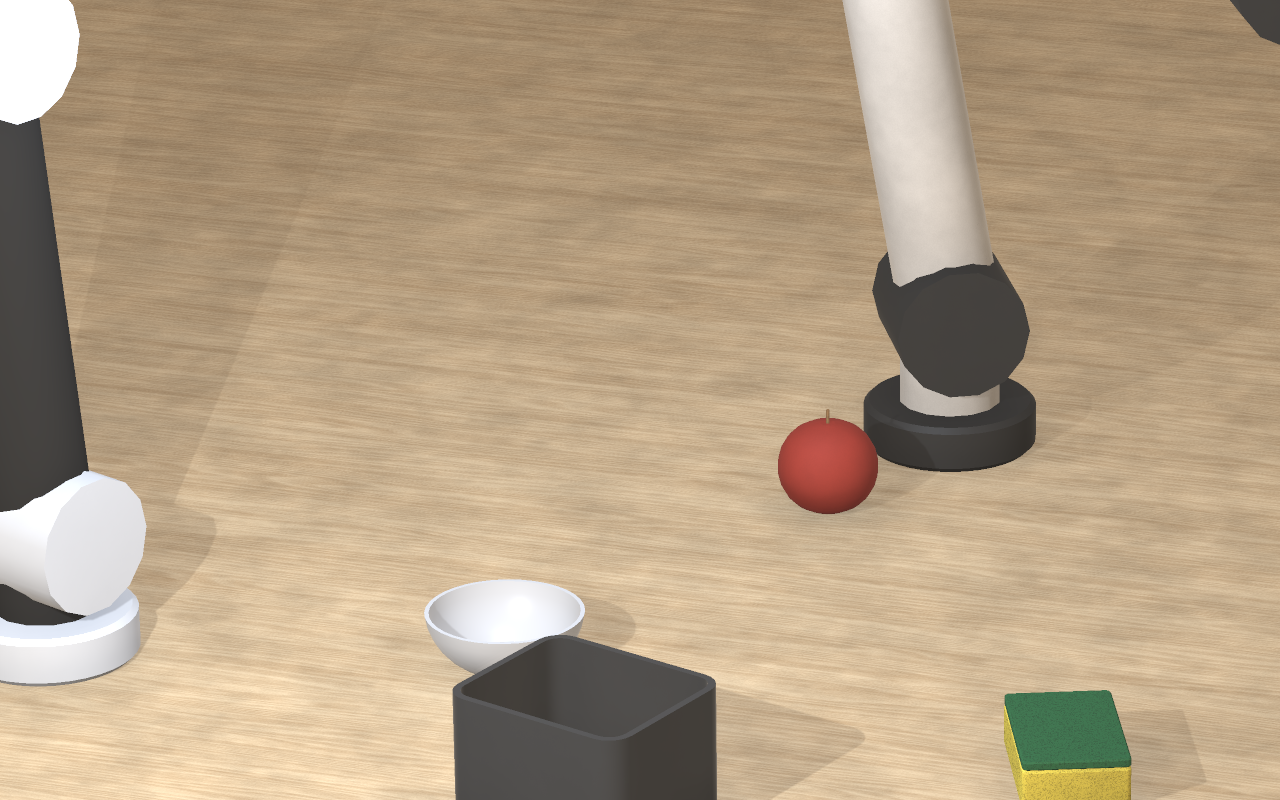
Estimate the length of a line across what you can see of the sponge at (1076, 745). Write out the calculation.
Real size ≈ 8.2 cm
Endpoints: (1005, 745), (1126, 745)
Size in the image = 1126 − 1005 = 121 px
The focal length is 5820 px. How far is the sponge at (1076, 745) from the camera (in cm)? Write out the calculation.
Distance = focal length × real size ÷ size in the image = 5820 × 8.2 ÷ 121 = 394.4 cm
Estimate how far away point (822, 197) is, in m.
4.849
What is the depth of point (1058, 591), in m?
4.079
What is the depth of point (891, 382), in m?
4.360
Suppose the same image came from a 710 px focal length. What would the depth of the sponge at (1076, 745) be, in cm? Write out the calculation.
Distance = focal length × real size ÷ size in the image = 710 × 8.2 ÷ 121 = 48.1 cm
